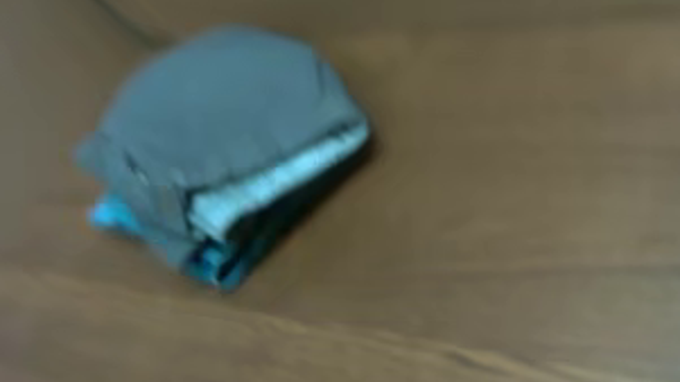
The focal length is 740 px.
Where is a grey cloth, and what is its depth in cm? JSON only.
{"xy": [238, 98], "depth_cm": 76.9}
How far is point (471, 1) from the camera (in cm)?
78.6
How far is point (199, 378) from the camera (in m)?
0.686
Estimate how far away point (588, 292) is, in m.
0.577
